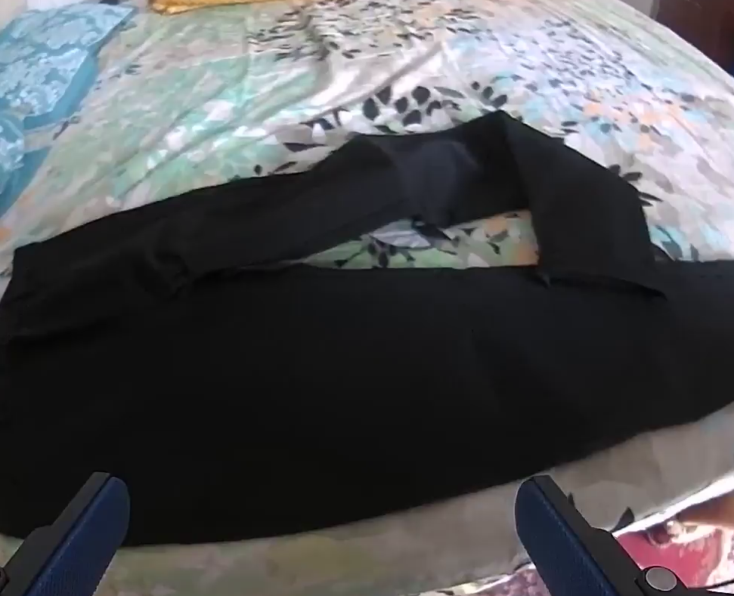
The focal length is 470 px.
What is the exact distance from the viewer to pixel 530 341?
34.4 centimetres

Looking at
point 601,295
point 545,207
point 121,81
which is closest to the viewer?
point 601,295

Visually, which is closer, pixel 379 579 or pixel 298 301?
pixel 379 579

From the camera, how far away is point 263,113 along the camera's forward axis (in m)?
0.635

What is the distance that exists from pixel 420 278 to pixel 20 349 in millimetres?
394

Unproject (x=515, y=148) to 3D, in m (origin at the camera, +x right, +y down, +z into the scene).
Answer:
(0.168, -0.170, 0.491)

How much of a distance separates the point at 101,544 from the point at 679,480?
36.8 centimetres

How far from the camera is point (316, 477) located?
290mm

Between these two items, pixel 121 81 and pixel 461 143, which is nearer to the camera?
pixel 461 143

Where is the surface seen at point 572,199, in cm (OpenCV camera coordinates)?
(20.6, -10.2, 43.1)

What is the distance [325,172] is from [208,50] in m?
0.615

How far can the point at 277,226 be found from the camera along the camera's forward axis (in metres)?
0.413

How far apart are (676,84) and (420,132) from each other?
1.846 feet

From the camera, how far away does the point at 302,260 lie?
0.425 meters

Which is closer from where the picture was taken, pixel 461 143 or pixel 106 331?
pixel 106 331

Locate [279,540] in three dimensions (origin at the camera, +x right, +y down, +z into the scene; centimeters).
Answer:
(-5.4, 15.5, 26.8)

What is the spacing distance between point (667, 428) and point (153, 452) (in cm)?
38.7

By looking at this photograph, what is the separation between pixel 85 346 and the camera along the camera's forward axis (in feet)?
1.198

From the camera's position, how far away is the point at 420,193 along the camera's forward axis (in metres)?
0.442

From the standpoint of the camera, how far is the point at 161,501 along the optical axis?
280 mm

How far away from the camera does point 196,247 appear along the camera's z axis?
39.4cm

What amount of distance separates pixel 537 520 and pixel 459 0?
3.752 ft

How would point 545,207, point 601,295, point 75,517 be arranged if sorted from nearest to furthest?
1. point 75,517
2. point 601,295
3. point 545,207
